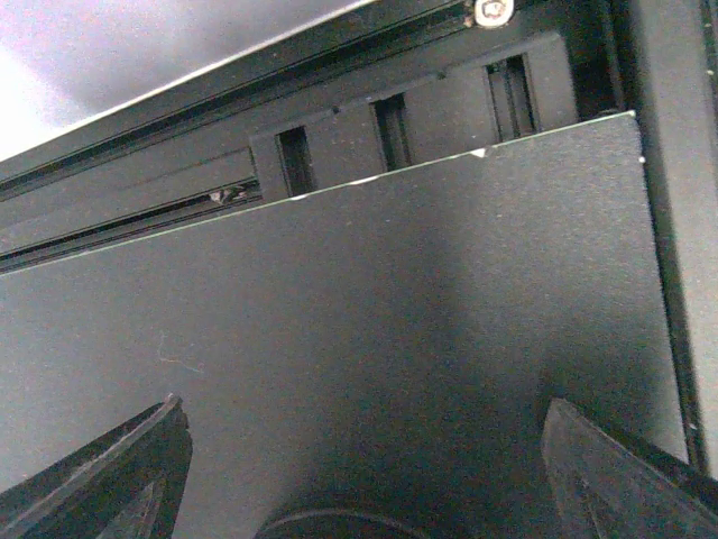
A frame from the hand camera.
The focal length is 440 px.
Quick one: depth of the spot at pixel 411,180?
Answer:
Estimated at 10.0 centimeters.
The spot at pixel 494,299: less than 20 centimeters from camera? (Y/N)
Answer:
Y.
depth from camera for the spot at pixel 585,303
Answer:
Approximately 9.1 centimeters.
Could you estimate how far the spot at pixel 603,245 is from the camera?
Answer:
I'd estimate 8.8 centimeters.
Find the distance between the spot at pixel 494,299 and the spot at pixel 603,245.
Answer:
The distance is about 2.4 centimeters.
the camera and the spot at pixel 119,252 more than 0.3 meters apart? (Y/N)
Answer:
N.
